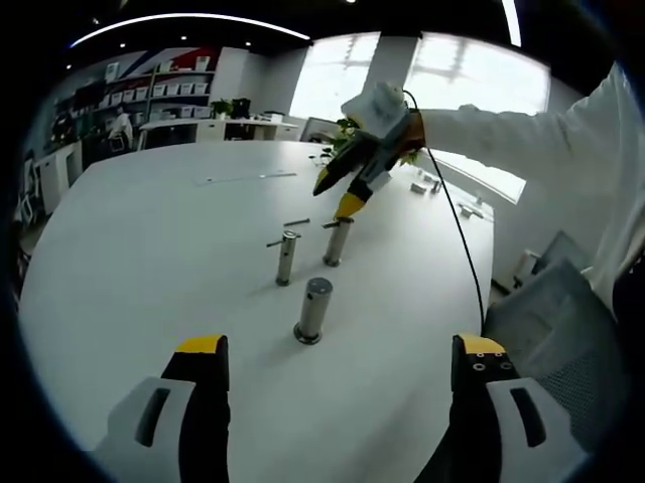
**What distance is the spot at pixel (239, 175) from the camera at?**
about 0.487 metres

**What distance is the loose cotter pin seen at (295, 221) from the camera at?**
about 0.352 metres

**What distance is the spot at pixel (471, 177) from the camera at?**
about 1.919 metres

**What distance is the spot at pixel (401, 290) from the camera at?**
about 0.277 metres

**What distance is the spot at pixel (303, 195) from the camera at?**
about 0.469 metres

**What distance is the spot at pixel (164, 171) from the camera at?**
about 0.416 metres

